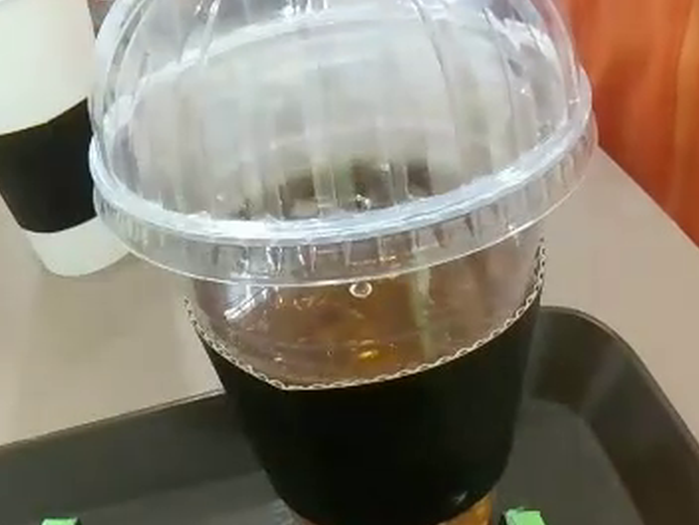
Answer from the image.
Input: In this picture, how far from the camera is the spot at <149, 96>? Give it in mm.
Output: About 104 mm from the camera.
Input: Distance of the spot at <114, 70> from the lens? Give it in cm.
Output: Close to 11.0 cm.
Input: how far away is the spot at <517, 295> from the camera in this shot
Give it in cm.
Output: Around 12.3 cm.
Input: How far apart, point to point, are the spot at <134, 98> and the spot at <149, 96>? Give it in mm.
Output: Around 4 mm, point to point.
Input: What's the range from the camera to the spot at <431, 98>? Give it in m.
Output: It's roughly 0.096 m from the lens.
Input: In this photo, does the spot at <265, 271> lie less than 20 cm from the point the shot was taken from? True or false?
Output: true
